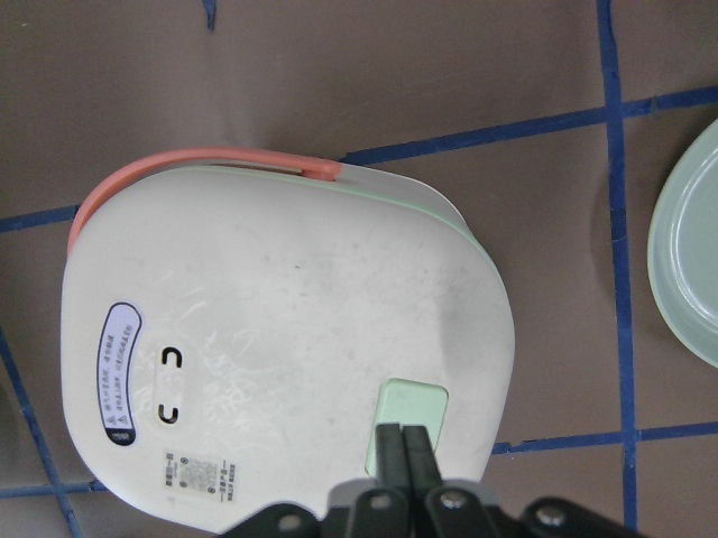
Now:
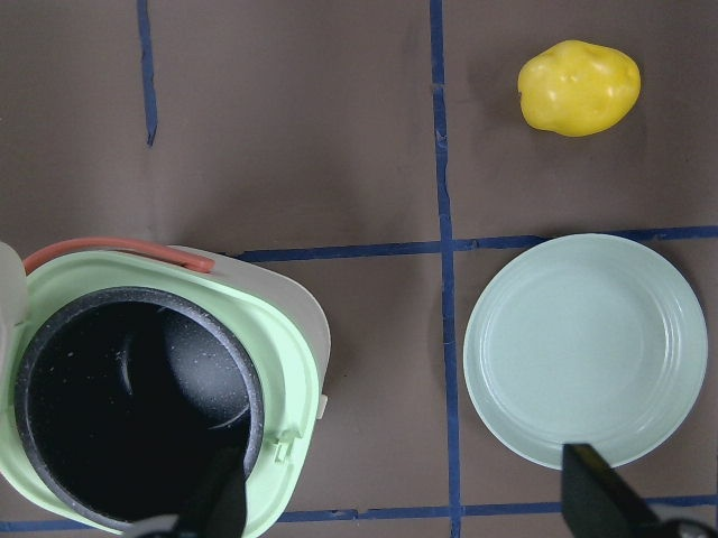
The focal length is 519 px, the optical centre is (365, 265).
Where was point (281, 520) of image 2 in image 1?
hidden
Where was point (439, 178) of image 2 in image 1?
[600, 18]
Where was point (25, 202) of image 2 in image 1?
[76, 125]
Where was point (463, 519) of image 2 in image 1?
[639, 444]
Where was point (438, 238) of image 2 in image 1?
[601, 102]
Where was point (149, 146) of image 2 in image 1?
[210, 30]
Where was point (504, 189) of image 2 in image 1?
[694, 22]
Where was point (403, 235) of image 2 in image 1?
[553, 105]
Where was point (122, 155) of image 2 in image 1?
[179, 47]
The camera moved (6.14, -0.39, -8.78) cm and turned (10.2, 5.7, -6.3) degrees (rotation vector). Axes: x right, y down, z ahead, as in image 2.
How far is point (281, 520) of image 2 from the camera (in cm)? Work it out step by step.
Same point in image 1: hidden, so can't triangulate
Estimated depth ~ 47.0 cm
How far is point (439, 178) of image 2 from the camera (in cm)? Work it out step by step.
Same point in image 1: (600, 18)
Lens distortion: small
Without the rotation = (600, 18) rotated by (-10.2, -5.7, 6.3) degrees = (547, 152)
Parallax in x = 547 - 439 = 108 px
Pixels from centre = 547 - 365 = 182 px
Depth = (focal length * move right - pixels from centre * move ahead) / parallax = (519 * 6.14 - 182 * (-8.78)) / 108 = (3186.66 - (-1597.96)) / 108 = 4784.62 / 108 = 44.3 cm
